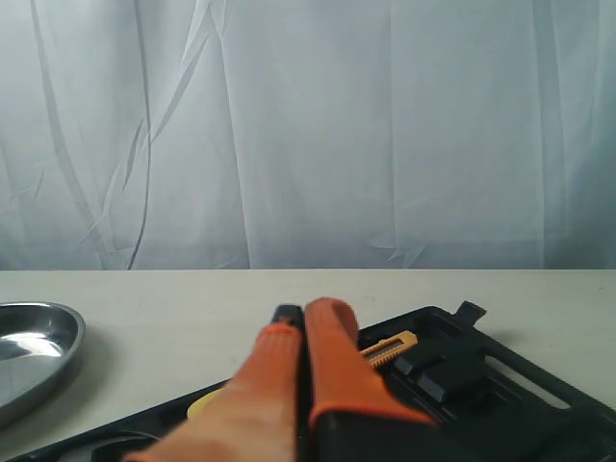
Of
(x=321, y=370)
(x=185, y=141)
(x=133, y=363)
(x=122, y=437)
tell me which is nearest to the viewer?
(x=321, y=370)

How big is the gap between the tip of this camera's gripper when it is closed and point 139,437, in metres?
0.317

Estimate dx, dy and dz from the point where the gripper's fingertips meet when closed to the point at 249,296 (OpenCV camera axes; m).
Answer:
(-0.076, 0.083, 0.520)

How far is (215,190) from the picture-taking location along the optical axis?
2.419 feet

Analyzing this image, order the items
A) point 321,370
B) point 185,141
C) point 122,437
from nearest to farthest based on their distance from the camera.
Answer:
point 321,370 < point 122,437 < point 185,141

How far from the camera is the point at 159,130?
709mm

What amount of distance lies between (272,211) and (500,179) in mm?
338

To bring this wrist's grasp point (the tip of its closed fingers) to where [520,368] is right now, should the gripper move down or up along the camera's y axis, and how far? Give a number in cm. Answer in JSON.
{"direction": "down", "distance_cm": 10.3}

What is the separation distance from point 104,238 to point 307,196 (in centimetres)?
35.1

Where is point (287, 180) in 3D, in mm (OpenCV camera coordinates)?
(-30, -48, 720)

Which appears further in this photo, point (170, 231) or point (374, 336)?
point (170, 231)

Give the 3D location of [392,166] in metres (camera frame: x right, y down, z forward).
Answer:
(0.125, -0.066, 0.695)

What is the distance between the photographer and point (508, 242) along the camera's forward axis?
71.7 cm

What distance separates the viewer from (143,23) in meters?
0.647

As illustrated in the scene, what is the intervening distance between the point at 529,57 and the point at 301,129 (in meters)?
0.313

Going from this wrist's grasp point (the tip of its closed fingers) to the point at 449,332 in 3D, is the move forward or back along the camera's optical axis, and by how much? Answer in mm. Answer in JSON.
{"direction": "forward", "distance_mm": 362}

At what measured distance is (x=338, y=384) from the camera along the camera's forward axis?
3.16 inches

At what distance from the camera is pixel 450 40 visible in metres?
0.620

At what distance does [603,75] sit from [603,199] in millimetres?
173

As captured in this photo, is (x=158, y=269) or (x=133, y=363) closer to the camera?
(x=133, y=363)

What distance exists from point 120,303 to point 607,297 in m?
0.618

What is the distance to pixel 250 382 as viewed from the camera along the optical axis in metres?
0.080

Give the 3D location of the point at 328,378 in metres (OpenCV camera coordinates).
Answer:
(0.004, 0.029, 0.082)

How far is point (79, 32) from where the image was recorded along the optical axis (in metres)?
0.661

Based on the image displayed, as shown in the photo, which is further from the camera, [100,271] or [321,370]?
[100,271]

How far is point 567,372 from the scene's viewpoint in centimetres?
44.7

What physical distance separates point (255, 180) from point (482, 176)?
0.334 m
